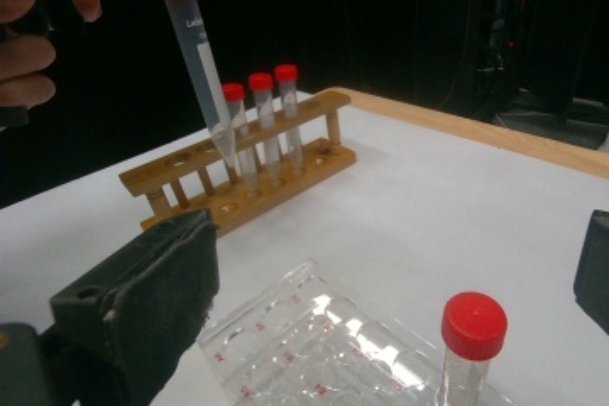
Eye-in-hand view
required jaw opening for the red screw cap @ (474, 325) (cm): 2
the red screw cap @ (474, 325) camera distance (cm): 12
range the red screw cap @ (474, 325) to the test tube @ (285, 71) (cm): 31
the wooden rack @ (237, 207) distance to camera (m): 0.38
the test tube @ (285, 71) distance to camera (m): 0.36
